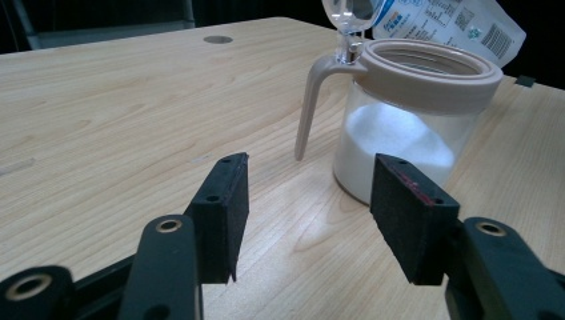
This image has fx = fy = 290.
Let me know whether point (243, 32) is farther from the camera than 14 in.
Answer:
Yes.
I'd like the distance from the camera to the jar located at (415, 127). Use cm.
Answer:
15.7
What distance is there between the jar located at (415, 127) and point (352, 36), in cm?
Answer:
5.9
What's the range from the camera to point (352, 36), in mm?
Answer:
154
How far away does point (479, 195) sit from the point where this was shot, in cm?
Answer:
21.3
